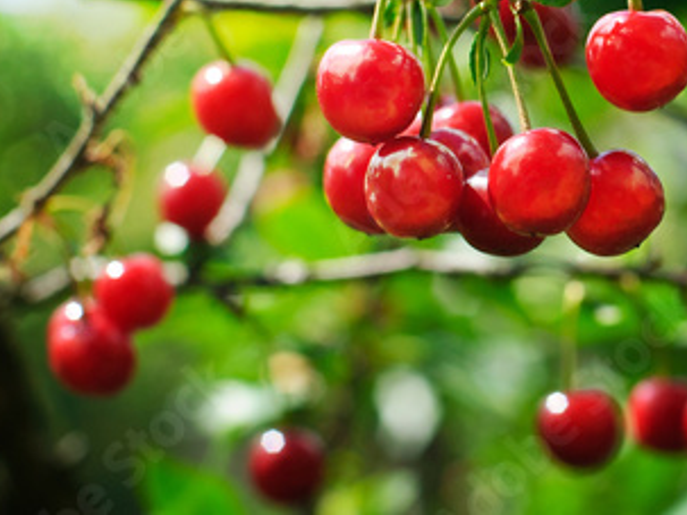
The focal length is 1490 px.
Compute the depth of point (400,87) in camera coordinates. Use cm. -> 27.2cm
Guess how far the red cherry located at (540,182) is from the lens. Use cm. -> 26.6cm
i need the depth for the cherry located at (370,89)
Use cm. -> 27.1cm
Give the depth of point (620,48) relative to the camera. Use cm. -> 27.2cm
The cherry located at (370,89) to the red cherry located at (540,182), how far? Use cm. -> 3.5cm
